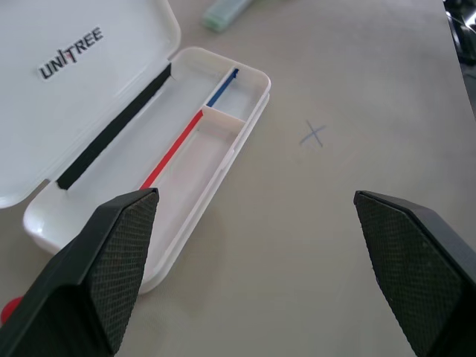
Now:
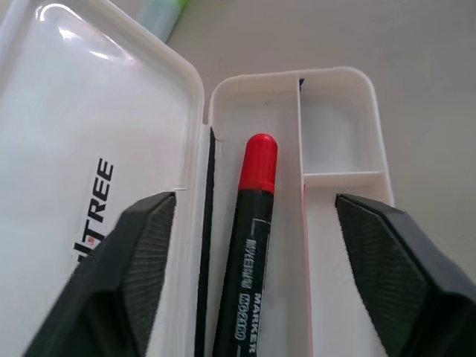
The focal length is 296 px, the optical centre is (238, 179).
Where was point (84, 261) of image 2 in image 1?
on the gripper
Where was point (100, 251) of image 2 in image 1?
on the gripper
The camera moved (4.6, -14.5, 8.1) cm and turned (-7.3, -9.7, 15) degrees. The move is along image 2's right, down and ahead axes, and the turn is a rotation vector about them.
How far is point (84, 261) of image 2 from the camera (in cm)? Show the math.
Same point in image 1: it moves with the camera, so can't triangulate
Depth by eye ~ 6.3 cm
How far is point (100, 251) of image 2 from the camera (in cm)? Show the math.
Same point in image 1: it moves with the camera, so can't triangulate
Depth by eye ~ 6.5 cm
